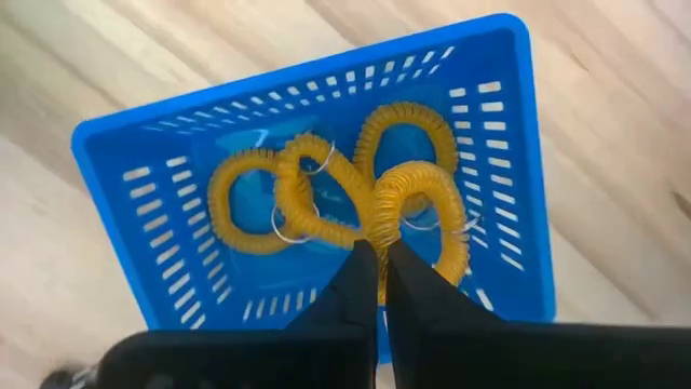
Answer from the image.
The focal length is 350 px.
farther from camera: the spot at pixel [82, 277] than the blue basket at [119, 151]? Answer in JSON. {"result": true}
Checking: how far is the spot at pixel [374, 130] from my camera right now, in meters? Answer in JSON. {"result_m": 0.164}
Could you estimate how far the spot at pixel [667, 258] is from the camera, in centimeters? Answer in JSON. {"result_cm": 19.1}
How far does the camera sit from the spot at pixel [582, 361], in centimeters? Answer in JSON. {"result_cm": 3.6}
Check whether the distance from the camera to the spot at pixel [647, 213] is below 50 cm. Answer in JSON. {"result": true}
